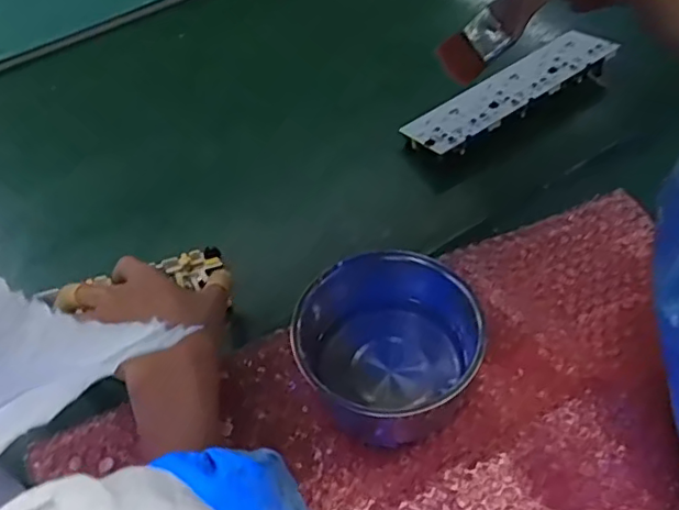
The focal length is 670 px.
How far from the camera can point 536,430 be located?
448 millimetres

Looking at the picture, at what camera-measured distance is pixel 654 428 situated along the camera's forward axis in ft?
1.390

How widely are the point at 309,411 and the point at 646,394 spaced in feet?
0.740

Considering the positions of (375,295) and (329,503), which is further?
(375,295)

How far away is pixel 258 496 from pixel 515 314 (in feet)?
0.760

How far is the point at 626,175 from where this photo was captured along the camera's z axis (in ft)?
1.963

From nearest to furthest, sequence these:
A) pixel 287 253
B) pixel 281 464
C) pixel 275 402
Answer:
pixel 281 464 → pixel 275 402 → pixel 287 253

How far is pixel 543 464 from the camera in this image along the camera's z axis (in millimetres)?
416

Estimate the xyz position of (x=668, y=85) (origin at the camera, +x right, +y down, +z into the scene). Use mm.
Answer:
(314, -162, 635)

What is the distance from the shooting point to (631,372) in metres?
0.456

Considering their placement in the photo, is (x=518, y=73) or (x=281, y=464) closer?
(x=281, y=464)

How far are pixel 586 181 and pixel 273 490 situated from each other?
399mm

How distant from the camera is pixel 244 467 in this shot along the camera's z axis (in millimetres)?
343

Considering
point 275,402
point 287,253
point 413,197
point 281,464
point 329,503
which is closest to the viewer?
point 281,464

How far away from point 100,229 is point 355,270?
1.128ft

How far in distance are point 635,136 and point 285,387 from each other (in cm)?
39.7

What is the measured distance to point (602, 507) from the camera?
1.304 ft

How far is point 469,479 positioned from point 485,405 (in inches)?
2.09

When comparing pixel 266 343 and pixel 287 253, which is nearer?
pixel 266 343

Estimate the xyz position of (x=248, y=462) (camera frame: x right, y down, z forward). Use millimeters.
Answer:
(-47, 107, 345)

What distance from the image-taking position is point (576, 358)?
44.5 centimetres

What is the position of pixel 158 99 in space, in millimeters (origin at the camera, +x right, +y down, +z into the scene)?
(-178, -153, 655)

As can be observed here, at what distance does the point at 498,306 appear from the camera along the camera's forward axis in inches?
19.01
